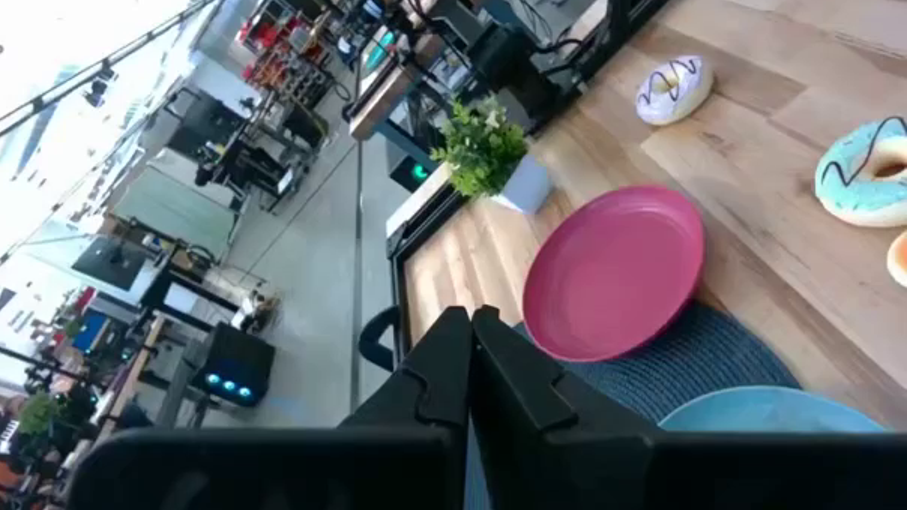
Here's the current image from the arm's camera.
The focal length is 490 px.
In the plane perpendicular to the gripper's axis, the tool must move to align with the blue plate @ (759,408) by 209 mm right and 155 mm down.
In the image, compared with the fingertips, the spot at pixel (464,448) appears lower.
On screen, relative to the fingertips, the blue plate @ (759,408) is lower.
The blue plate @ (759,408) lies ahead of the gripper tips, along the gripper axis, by 170 mm.
